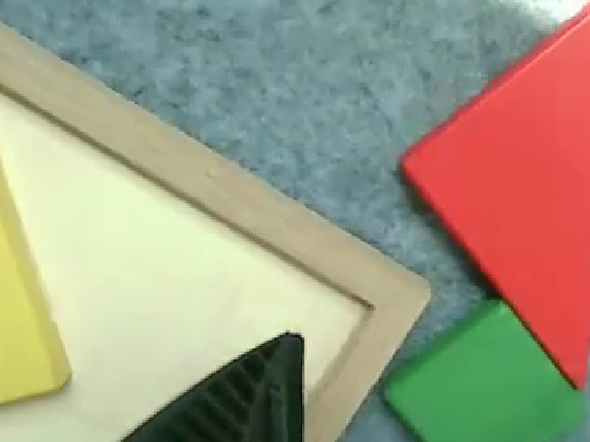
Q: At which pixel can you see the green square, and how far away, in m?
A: (485, 397), 0.16 metres
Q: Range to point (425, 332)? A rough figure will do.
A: In this image, the depth of point (425, 332) is roughly 0.17 metres.
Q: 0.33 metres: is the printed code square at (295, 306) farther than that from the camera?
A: I can't see the printed code square here.
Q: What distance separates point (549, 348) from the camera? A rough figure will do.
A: Looking through the camera, point (549, 348) is about 0.16 metres away.
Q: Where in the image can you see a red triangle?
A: (542, 158)
